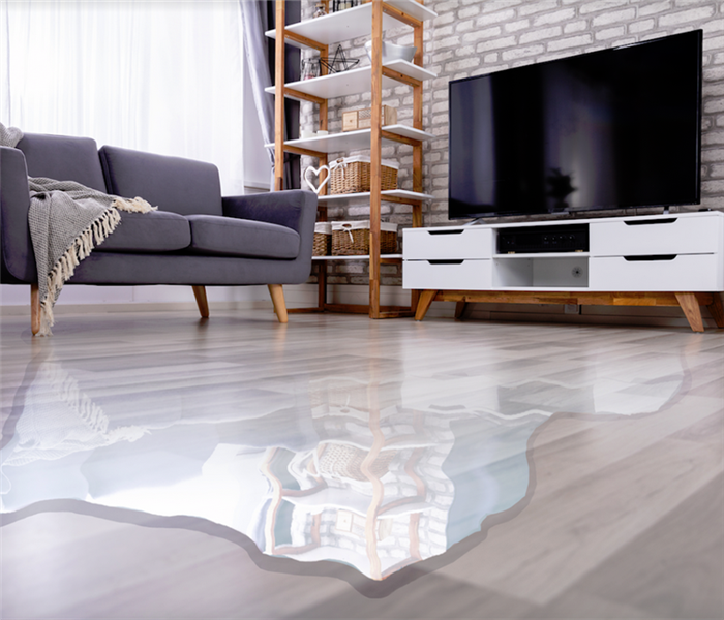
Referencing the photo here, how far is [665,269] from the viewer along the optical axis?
8.95 feet

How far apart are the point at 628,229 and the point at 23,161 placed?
92.5 inches

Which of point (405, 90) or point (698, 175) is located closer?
point (698, 175)

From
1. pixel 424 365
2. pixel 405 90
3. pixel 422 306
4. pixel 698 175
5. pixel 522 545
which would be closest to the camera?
pixel 522 545

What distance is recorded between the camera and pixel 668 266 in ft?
8.92

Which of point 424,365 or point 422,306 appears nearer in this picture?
point 424,365

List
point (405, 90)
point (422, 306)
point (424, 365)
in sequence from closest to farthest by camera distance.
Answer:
point (424, 365) < point (422, 306) < point (405, 90)

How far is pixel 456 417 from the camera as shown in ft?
3.10

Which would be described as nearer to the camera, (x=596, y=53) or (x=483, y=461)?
(x=483, y=461)

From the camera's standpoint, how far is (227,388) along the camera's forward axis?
1188 mm

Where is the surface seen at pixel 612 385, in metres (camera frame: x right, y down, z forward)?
(0.47, 0.14, 1.24)

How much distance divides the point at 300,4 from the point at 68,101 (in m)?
1.75

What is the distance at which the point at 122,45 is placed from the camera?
12.7 feet

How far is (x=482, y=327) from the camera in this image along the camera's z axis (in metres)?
2.95

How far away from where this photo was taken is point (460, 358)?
1707mm

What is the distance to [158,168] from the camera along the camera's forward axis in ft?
10.7

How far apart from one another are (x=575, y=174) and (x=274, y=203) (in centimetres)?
146

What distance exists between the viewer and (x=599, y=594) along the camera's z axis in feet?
1.33

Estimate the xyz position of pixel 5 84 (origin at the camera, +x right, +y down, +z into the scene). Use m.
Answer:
(-1.82, -1.15, 3.36)

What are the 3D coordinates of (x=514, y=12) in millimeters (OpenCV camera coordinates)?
(847, -1650, 3652)

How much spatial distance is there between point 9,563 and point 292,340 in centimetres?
173

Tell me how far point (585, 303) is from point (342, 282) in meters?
1.79

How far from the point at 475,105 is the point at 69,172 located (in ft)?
6.65
